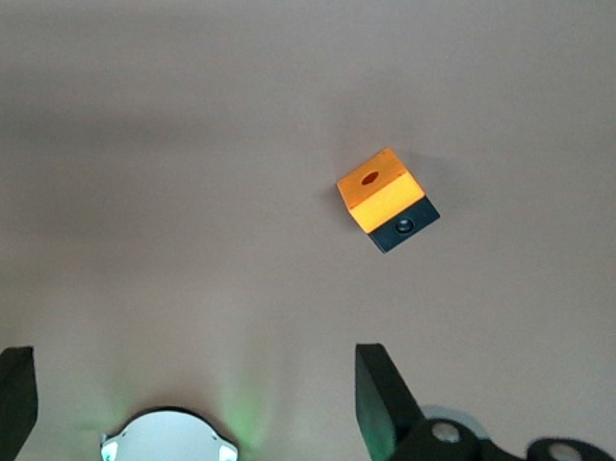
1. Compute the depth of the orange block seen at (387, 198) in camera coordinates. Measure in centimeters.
54.5
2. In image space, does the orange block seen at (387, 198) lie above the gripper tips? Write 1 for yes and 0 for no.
1
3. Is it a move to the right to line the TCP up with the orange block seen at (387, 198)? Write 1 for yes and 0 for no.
1
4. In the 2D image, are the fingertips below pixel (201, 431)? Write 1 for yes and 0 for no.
0
